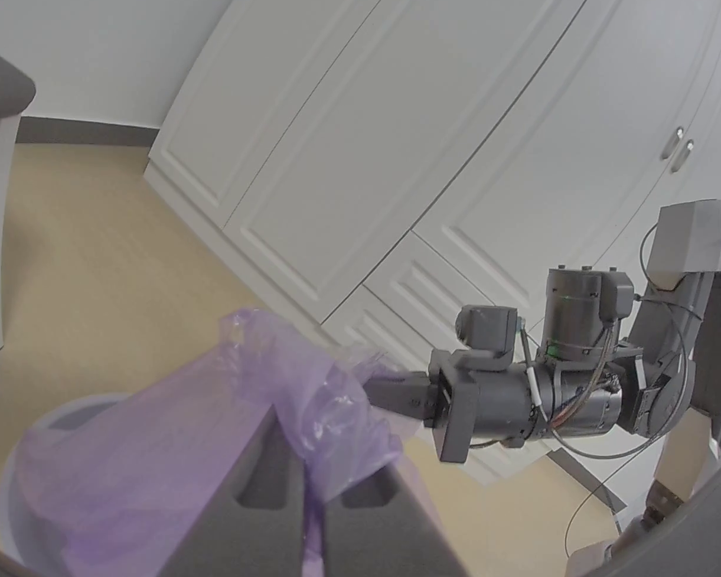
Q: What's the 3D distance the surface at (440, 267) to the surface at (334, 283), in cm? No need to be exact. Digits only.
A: 27
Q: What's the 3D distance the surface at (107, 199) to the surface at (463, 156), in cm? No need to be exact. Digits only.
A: 95
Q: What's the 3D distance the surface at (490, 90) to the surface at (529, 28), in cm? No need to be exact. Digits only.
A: 19
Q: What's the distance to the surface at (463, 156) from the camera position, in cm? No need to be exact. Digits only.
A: 64
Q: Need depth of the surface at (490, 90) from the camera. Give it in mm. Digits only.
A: 575
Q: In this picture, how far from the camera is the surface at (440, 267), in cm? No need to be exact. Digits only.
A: 73
